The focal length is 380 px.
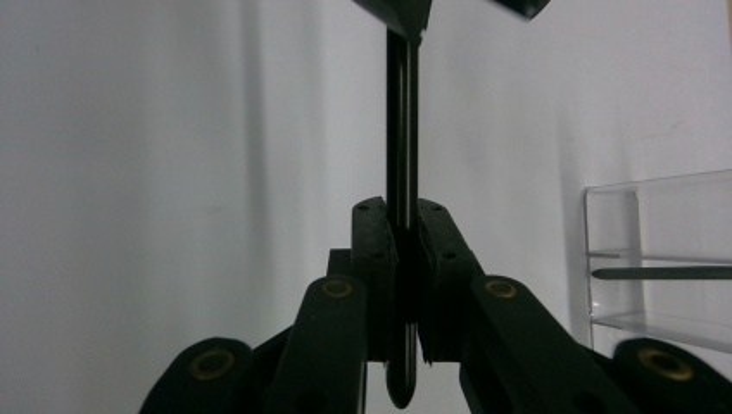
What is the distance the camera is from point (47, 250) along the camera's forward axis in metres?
0.126

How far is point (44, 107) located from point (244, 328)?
0.348ft

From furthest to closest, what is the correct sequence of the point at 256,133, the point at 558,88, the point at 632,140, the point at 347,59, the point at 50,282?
1. the point at 632,140
2. the point at 558,88
3. the point at 347,59
4. the point at 256,133
5. the point at 50,282

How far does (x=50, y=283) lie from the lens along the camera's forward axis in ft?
0.412

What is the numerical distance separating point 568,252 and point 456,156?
0.326ft

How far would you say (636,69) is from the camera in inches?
10.77

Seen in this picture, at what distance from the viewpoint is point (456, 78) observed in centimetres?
20.5

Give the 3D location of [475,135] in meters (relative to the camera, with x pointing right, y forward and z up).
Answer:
(0.061, 0.207, 0.040)

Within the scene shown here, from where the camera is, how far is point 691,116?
0.299m

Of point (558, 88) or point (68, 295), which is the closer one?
point (68, 295)

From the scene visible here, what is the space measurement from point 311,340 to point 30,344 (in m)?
0.124

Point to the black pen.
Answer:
(401, 130)

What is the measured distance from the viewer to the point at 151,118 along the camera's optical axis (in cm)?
14.2

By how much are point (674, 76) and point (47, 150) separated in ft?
1.310

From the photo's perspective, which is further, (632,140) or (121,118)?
(632,140)

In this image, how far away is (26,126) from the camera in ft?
0.413

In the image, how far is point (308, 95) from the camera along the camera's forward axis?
0.553ft

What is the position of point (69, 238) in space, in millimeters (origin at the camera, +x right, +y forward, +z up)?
(-102, 128, -11)
